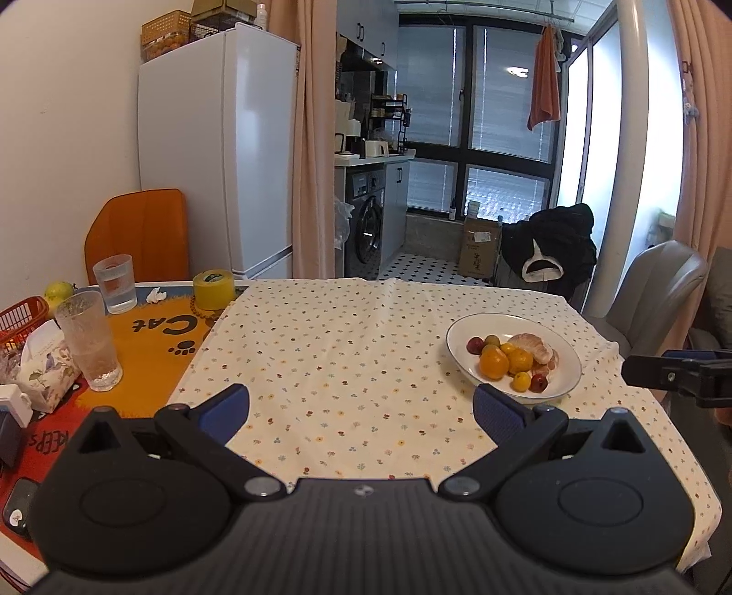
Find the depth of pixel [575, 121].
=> 1.78 m
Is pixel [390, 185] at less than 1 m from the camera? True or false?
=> false
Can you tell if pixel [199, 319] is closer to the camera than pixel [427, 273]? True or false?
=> true
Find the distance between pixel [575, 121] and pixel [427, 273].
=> 1.67 m
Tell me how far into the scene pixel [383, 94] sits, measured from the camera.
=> 2.60 m
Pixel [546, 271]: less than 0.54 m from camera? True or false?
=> false
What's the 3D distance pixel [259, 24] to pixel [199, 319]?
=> 1.16 m
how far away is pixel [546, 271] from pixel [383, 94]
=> 2.26 m
